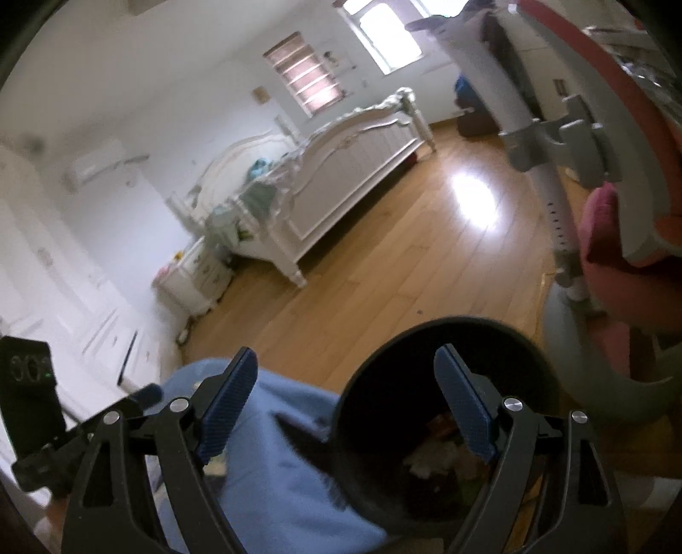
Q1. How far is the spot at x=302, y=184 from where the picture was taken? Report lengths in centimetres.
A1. In camera coordinates, the spot at x=302, y=184 has a depth of 156.6 centimetres.

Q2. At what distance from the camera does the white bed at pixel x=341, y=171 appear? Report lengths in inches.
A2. In camera coordinates, the white bed at pixel x=341, y=171 has a depth of 68.5 inches.

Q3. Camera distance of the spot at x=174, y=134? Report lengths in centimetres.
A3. In this image, the depth of the spot at x=174, y=134 is roughly 256.9 centimetres.

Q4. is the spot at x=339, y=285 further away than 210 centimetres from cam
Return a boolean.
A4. false

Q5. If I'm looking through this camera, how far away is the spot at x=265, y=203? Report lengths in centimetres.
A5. From the lens, the spot at x=265, y=203 is about 143.2 centimetres away.

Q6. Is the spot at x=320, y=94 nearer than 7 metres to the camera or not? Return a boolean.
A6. true

